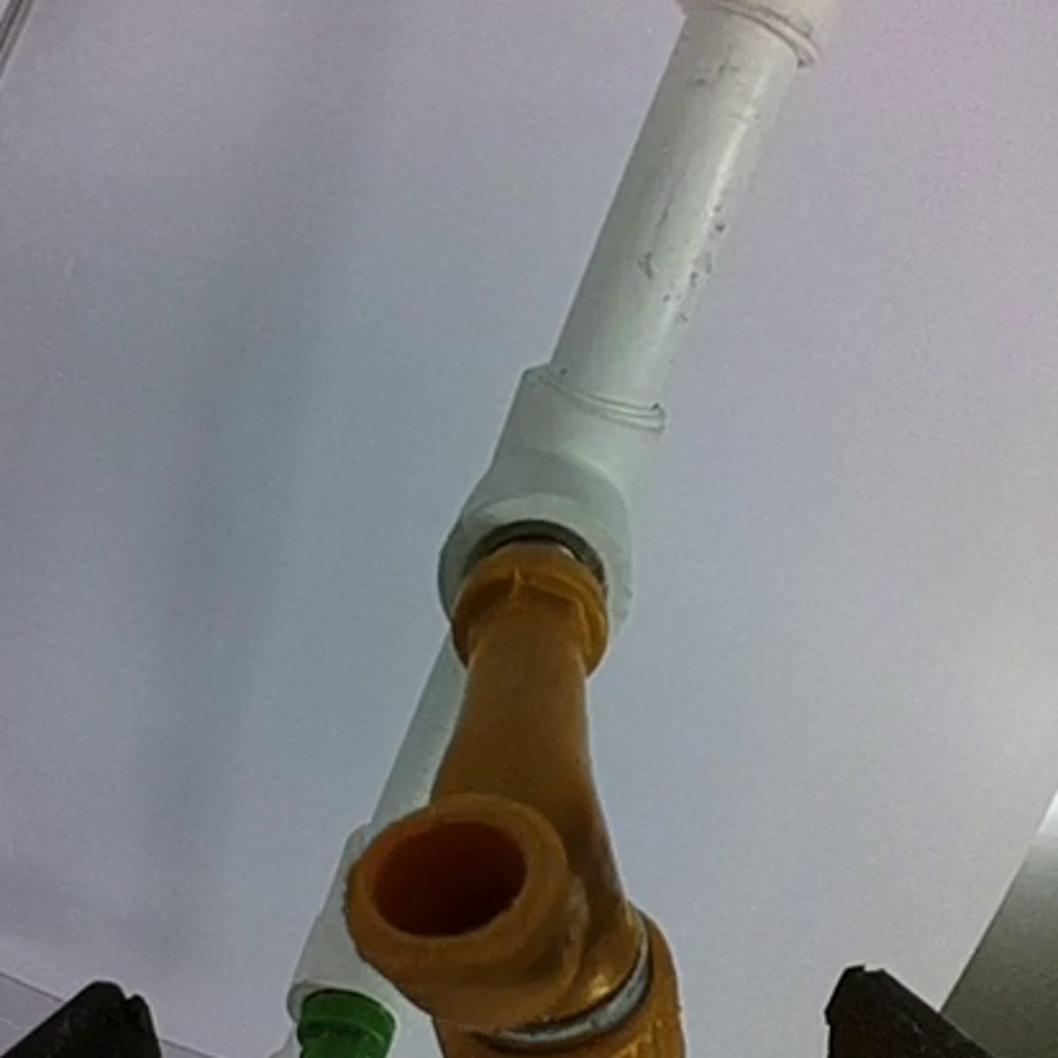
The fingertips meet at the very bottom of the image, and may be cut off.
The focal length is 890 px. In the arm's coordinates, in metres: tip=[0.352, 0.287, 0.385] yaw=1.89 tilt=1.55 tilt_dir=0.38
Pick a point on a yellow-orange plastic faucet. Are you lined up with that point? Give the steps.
Yellow-orange plastic faucet: pixel (490, 910)
Going straight down, the gripper lands at: (505, 1035)
Gap right in the picture ~ 0.019 m
Gap up in the picture ~ 0.000 m
Picture right, in the arm's axes = (cos(yaw), sin(yaw)) = (cos(1.89), sin(1.89)) = (-0.314, 0.949)
Picture up, in the arm's axes = (-sin(yaw), cos(yaw)) = (-0.949, -0.314)
Move = gap right * picture right + gap up * picture up = 0.019 * (-0.314, 0.949) + 0.000 * (-0.949, -0.314) = (-0.006, 0.018) m
Goal = tip + move = (0.352, 0.287) + (-0.006, 0.018) = (0.346, 0.305) m
Length of the move = sqrt((-0.006)**2 + 0.018**2) = 0.019 m
Lined up (within 0.02 m)? 0.019 < 0.02, so yes
